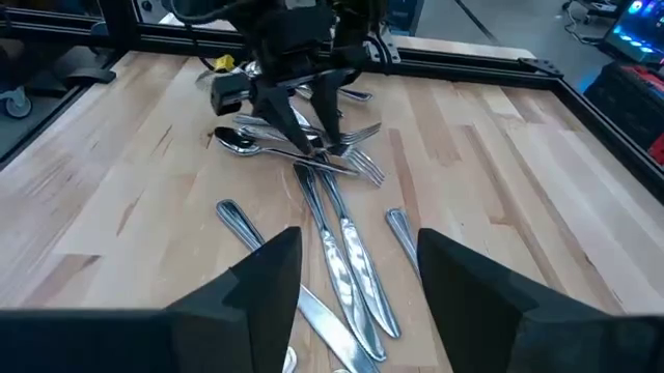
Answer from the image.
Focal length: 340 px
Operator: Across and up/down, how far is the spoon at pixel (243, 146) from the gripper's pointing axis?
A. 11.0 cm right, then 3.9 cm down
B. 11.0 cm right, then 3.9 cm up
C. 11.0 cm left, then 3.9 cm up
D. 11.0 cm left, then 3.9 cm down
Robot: D. 11.0 cm left, then 3.9 cm down
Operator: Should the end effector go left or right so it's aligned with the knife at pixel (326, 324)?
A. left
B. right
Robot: A. left
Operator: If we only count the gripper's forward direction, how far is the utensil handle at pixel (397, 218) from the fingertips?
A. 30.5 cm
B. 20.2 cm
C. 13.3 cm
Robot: B. 20.2 cm
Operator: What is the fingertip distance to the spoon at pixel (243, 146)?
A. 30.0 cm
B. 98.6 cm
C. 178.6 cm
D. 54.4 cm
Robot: A. 30.0 cm
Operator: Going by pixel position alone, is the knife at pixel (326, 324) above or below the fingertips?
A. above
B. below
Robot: B. below
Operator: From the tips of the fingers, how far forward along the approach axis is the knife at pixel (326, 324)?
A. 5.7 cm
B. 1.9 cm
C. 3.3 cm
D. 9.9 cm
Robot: D. 9.9 cm
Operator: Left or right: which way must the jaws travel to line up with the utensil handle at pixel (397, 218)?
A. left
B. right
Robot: B. right
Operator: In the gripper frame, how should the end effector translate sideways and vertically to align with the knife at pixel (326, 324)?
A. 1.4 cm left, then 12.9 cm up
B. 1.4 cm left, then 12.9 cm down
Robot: B. 1.4 cm left, then 12.9 cm down
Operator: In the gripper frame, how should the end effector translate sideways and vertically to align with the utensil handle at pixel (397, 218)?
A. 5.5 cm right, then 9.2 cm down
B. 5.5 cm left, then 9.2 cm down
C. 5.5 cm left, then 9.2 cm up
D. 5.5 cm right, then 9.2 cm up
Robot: A. 5.5 cm right, then 9.2 cm down
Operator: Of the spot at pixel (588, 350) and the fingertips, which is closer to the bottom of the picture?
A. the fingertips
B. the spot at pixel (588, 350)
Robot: B. the spot at pixel (588, 350)
